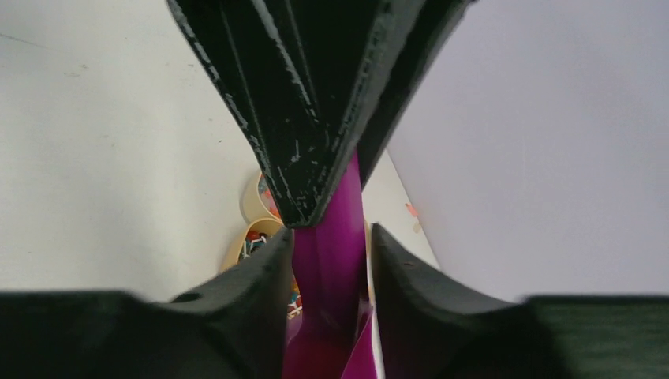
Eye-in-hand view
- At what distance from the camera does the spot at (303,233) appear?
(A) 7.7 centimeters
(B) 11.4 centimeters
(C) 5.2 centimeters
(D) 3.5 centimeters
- (B)
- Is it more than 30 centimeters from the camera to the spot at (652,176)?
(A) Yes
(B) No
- (A)
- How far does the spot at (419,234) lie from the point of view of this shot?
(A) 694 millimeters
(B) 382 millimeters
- (A)
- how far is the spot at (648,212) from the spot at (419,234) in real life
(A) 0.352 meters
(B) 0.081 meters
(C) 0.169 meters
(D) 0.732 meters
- (A)
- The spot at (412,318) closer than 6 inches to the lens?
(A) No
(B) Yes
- (B)
